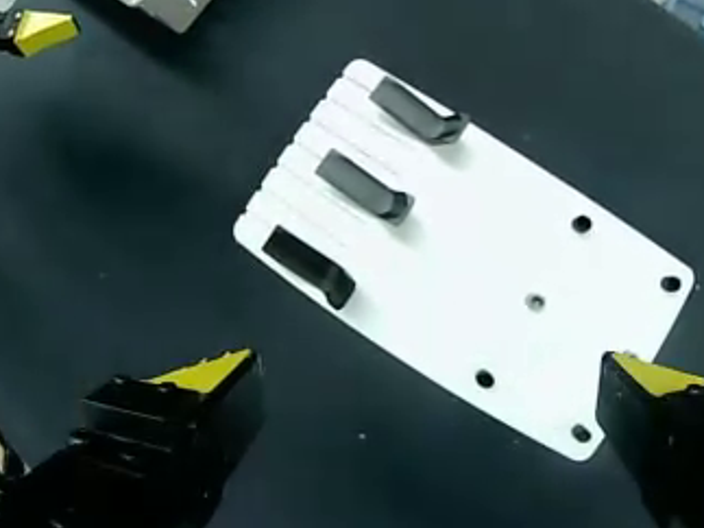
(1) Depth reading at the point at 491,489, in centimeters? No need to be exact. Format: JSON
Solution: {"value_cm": 29}
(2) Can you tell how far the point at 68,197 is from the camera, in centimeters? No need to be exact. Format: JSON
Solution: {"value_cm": 37}
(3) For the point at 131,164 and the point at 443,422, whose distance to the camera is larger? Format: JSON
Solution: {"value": "point at 131,164"}
